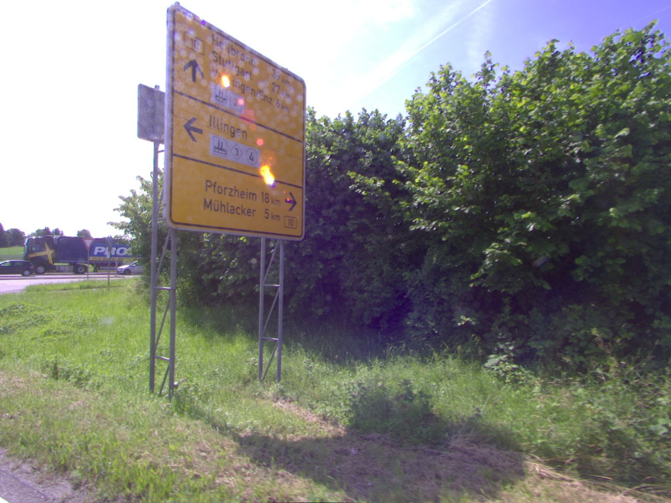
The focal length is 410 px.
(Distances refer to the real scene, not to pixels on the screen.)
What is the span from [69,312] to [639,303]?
13.1 metres

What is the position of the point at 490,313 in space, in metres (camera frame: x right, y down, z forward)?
(2.95, 1.15, 8.02)

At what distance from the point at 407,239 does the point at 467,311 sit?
78.5 inches

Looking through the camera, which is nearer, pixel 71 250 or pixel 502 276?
pixel 502 276

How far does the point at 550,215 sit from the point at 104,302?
50.0ft

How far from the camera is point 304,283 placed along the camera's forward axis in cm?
842

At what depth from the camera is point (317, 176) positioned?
8877 millimetres

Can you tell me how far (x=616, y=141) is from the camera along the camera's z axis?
5.62m

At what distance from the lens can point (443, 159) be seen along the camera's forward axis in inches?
282

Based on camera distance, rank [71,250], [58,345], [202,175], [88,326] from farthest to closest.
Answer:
1. [71,250]
2. [88,326]
3. [58,345]
4. [202,175]

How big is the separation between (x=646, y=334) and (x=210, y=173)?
6312 millimetres

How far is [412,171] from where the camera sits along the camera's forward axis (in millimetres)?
7926

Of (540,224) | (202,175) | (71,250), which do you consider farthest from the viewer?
(71,250)

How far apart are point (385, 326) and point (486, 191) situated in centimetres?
297

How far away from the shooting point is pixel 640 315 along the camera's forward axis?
21.2 feet

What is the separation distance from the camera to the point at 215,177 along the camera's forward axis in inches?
202

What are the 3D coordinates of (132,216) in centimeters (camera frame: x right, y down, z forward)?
(-769, -126, 1522)

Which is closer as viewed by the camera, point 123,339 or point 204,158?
point 204,158

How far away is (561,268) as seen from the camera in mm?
7650

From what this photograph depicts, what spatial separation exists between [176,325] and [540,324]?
308 inches

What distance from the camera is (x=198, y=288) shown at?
481 inches

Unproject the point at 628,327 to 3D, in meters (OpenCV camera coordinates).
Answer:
(3.86, 0.97, 5.61)

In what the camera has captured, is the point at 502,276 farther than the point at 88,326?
No
